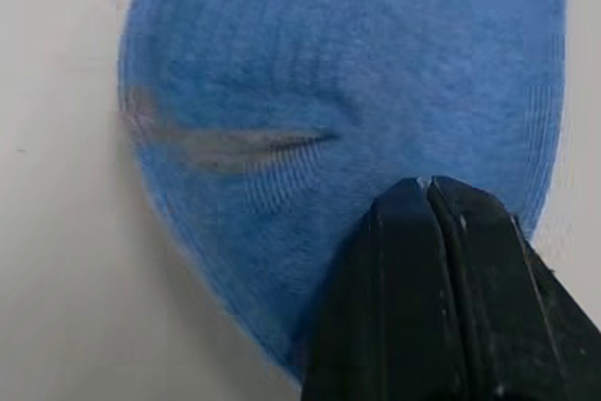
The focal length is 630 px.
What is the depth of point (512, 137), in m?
0.113
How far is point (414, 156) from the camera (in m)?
0.104
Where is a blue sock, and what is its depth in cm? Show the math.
Position in the image: (347, 21)
Endpoints: (131, 11), (562, 82)
Apparent span = sqrt((562 - 131)**2 + (82 - 11)**2) = 437 px
Real span ~ 8.3 cm
Distance = focal length * real span / apparent span = 630 * 8.3 / 437 = 12.0 cm
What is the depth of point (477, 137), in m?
0.110
